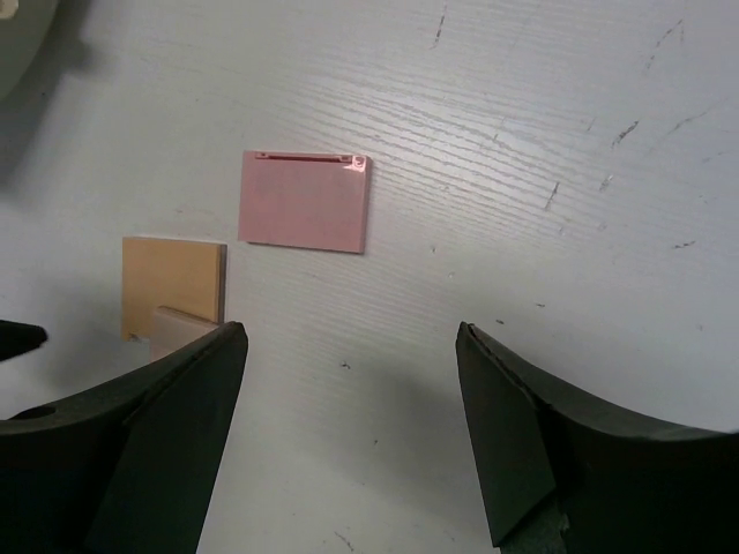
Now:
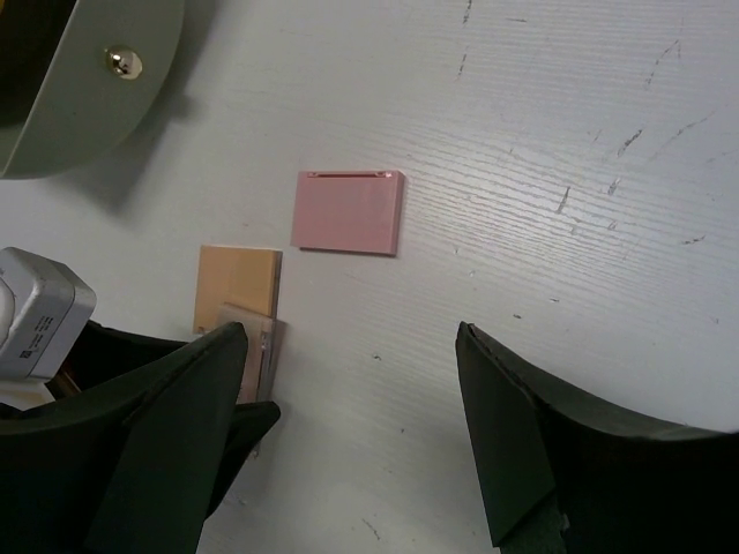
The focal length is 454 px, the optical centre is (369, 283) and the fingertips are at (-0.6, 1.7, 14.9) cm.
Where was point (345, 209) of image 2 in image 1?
[304, 199]
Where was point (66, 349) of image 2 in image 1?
out of view
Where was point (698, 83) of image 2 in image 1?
[699, 72]
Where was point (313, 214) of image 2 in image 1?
[264, 203]
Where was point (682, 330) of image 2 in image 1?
[668, 337]
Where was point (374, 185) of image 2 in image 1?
[338, 172]
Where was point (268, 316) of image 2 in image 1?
[215, 322]
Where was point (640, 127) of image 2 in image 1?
[636, 118]
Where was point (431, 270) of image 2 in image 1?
[405, 270]
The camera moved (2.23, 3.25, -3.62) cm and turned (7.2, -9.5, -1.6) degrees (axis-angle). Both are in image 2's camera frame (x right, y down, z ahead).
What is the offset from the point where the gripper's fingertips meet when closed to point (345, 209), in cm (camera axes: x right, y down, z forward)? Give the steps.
Match in image 1: (304, 199)
Lens distortion: small
Without the rotation = (304, 199) rotated by (-7.2, 9.5, 1.6) degrees = (382, 257)
Parallax in y = 257 - 209 = 48 px
Pixels from centre = 257 - 283 = -26 px
Depth = (focal length * move down - pixels from centre * move ahead) / parallax = (454 * 3.25 - (-26) * (-3.62)) / 48 = (1475.5 - 94.12) / 48 = 1381.38 / 48 = 28.8 cm
Right of the camera = (x - centre x) * depth / focal length = (345 - 369) * 28.8 / 454 = -1.5 cm
Down from the camera = (y - centre y) * depth / focal length = (209 - 283) * 28.8 / 454 = -4.7 cm
From the fingertips = (right, down, depth) - fingertips = (-1.5, -4.7, 28.8) - (-0.6, 1.7, 14.9) = (-0.9, -6.4, 13.9) cm
Between the fingers? no
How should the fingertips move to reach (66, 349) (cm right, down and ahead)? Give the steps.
Match in image 1: out of view, so can't triangulate
Estimated depth: about 18.9 cm
Right of the camera: about -12.8 cm
Down from the camera: about 2.8 cm
From the fingertips = (right, down, depth) - fingertips = (-12.8, 2.8, 18.9) - (-0.6, 1.7, 14.9) = (-12.2, 1.1, 4.0) cm
Between the fingers? no
